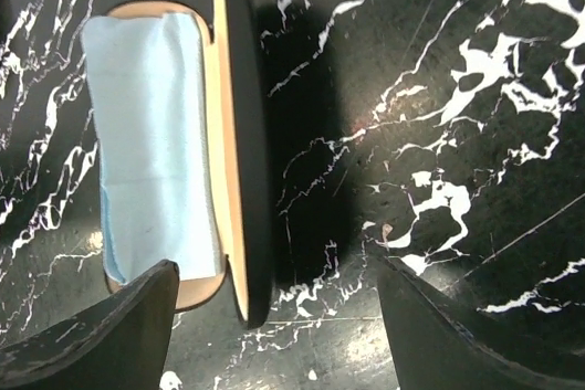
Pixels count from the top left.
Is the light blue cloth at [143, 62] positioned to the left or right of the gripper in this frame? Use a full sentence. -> Relative to the gripper, the light blue cloth is on the left.
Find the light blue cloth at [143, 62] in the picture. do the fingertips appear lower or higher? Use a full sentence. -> In the picture, the fingertips appear lower than the light blue cloth at [143, 62].
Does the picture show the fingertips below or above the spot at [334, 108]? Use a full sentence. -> In the picture, the fingertips are below the spot at [334, 108].
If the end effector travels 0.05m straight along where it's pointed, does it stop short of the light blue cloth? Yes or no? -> yes
